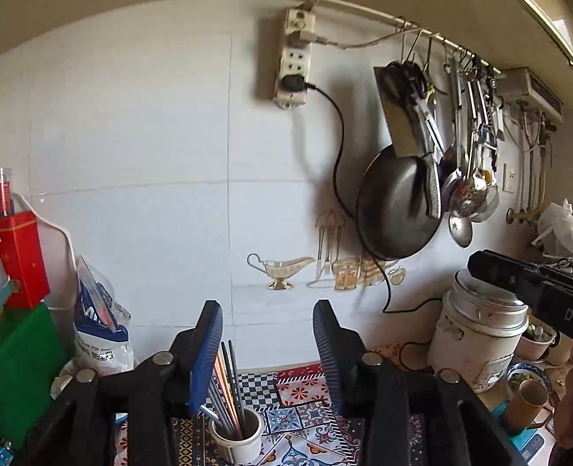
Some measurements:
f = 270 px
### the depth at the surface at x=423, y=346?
65.5 centimeters

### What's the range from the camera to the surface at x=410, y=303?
63.3 centimeters

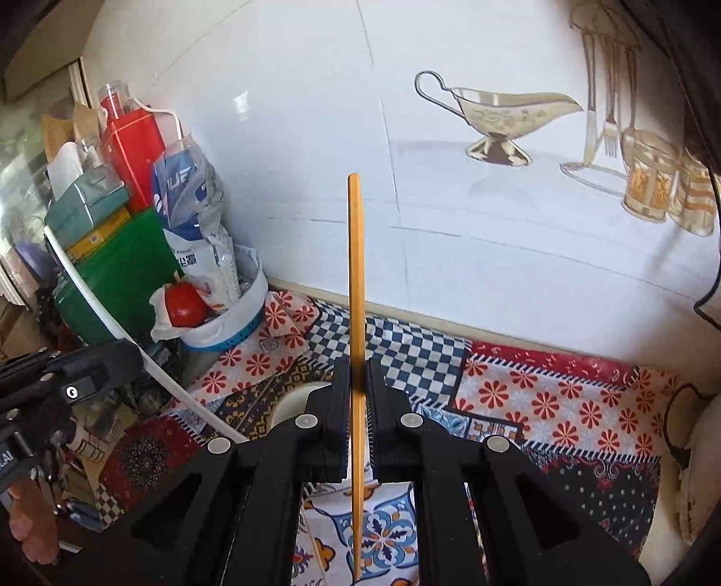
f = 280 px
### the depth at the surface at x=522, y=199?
19.7 centimeters

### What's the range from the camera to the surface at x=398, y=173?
24.3 centimeters

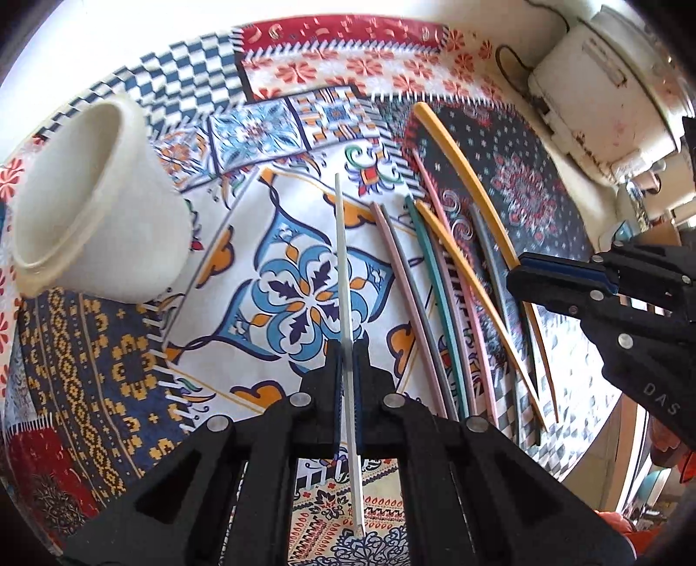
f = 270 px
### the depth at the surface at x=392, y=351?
16.2 centimeters

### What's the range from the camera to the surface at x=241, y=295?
14.9 centimeters

